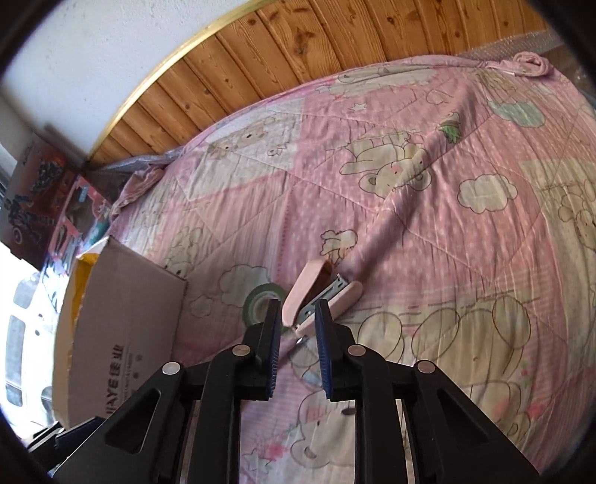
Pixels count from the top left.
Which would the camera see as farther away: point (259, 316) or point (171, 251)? Point (171, 251)
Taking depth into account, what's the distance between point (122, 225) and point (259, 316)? About 0.556 m
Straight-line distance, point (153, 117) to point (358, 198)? About 0.571 m
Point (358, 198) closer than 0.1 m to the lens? No
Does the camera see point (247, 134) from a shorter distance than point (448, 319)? No
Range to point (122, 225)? About 0.504 m
